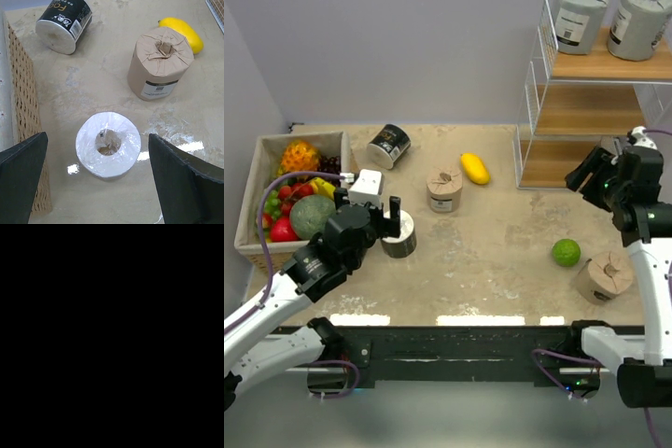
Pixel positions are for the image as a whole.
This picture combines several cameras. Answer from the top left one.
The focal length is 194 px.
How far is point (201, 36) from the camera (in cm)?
50.5
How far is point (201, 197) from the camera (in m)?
0.070
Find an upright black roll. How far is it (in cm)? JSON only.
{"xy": [108, 144], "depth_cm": 29.0}
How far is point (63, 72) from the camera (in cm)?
46.7
